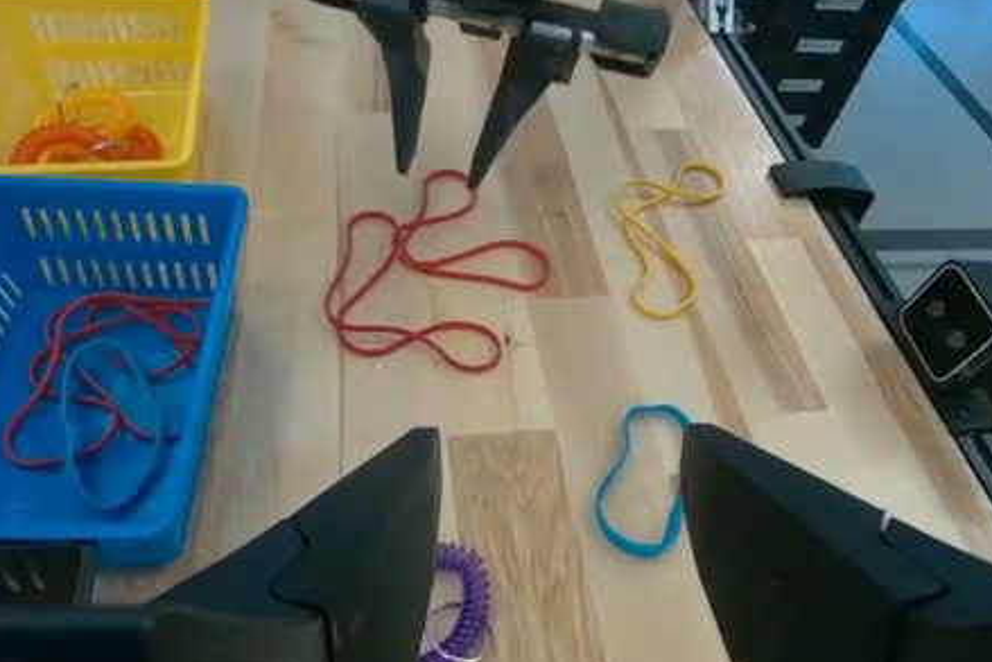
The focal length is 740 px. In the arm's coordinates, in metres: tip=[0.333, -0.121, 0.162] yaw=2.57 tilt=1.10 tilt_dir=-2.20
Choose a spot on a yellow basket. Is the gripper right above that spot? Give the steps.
Yellow basket: at (50, 39)
Where the gripper would land: below the picture
Offset right in the picture ≈ -0.247 m
Offset up in the picture ≈ 0.325 m
Picture right, in the arm's axes = (cos(yaw), sin(yaw)) = (cos(2.57), sin(2.57)) = (-0.841, 0.541)
Picture up, in the arm's axes = (-sin(yaw), cos(yaw)) = (-0.541, -0.841)
Move = offset right × picture right + offset up × picture up = -0.247 × (-0.841, 0.541) + 0.325 × (-0.541, -0.841) = (0.032, -0.407) m
Goal = tip + move = (0.333, -0.121) + (0.032, -0.407) = (0.365, -0.528) m
Length of the move = √(0.032² + (-0.407)²) = 0.408 m
Lined up (within 0.02 m)? 0.408 ≥ 0.02, so no
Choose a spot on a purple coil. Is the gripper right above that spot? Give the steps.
Purple coil: at (457, 559)
Where the gripper would land: below the picture
Offset right in the picture ≈ -0.012 m
Offset up in the picture ≈ 0.059 m
Picture right, in the arm's axes = (cos(yaw), sin(yaw)) = (cos(2.57), sin(2.57)) = (-0.841, 0.541)
Picture up, in the arm's axes = (-sin(yaw), cos(yaw)) = (-0.541, -0.841)
Move = offset right × picture right + offset up × picture up = -0.012 × (-0.841, 0.541) + 0.059 × (-0.541, -0.841) = (-0.022, -0.056) m
Goal = tip + move = (0.333, -0.121) + (-0.022, -0.056) = (0.311, -0.177) m
Length of the move = √((-0.022)² + (-0.056)²) = 0.060 m
Lined up (within 0.02 m)? 0.060 ≥ 0.02, so no
